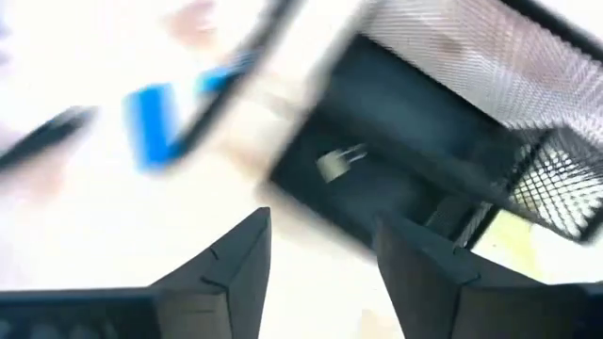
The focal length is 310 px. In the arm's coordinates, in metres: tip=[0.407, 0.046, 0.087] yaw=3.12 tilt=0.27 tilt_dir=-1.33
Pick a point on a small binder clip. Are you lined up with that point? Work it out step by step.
Small binder clip: pixel (334, 163)
Where the gripper would land: (326, 183)
Error right in the image ≈ 0.005 m
Error up in the image ≈ 0.014 m
Image right, in the arm's axes = (cos(yaw), sin(yaw)) = (cos(3.12), sin(3.12)) = (-1.000, 0.022)
Image up, in the arm's axes = (-sin(yaw), cos(yaw)) = (-0.022, -1.000)
Move = error right * image right + error up * image up = 0.005 * (-1.000, 0.022) + 0.014 * (-0.022, -1.000) = (-0.005, -0.014) m
Target = tip + move = (0.407, 0.046) + (-0.005, -0.014) = (0.402, 0.032) m
Distance to move = sqrt((-0.005)^2 + (-0.014)^2) = 0.015 m
Lined up (within 0.02 m)? 0.015 < 0.02, so yes
